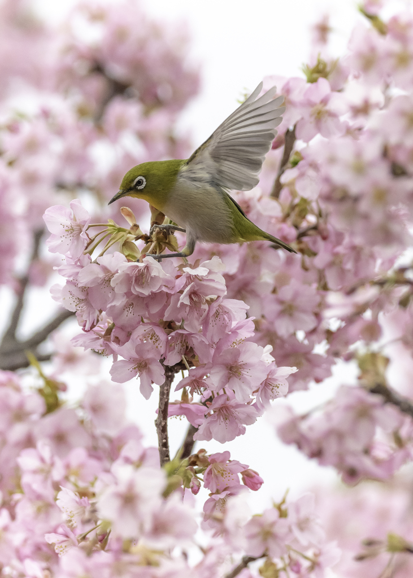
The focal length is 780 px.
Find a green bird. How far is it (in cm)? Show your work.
Location: (213, 177)
Endpoints: (152, 255), (282, 97)
Apparent span = sqrt((282 - 152)^2 + (255 - 97)^2) = 205 px
Actual span: about 11.8 cm
Distance = focal length * actual span / apparent span = 780 * 11.8 / 205 = 44.9 cm
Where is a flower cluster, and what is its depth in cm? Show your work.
Location: (168, 328)
Endpoints: (44, 219), (265, 408)
Apparent span = sqrt((265 - 44)^2 + (408 - 219)^2) = 291 px
Actual span: about 14.9 cm
Distance = focal length * actual span / apparent span = 780 * 14.9 / 291 = 39.9 cm
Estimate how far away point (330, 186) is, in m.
0.594
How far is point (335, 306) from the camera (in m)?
0.579
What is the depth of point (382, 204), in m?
0.596
